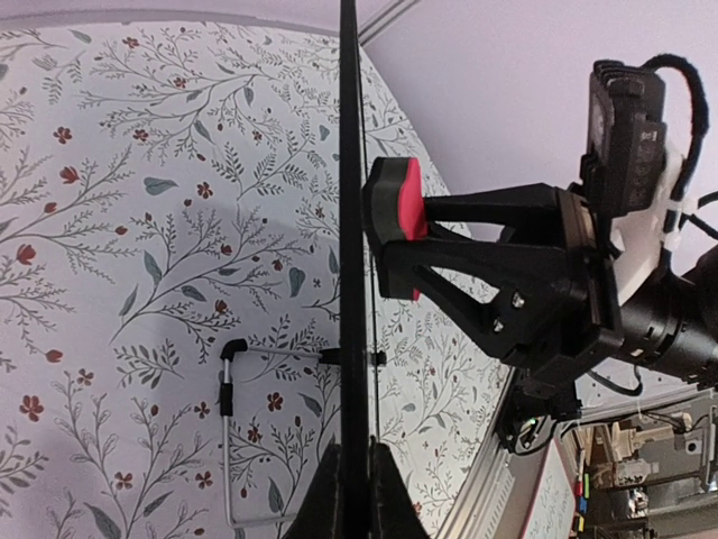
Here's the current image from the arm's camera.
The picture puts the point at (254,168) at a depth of 15 inches.
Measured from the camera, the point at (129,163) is 11 inches away.
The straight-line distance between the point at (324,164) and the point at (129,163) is 10 inches.
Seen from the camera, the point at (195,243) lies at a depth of 12 inches.
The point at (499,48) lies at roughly 24 inches from the camera.
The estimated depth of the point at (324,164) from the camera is 19 inches.
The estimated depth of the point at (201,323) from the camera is 11 inches.
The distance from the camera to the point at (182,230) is 12 inches.
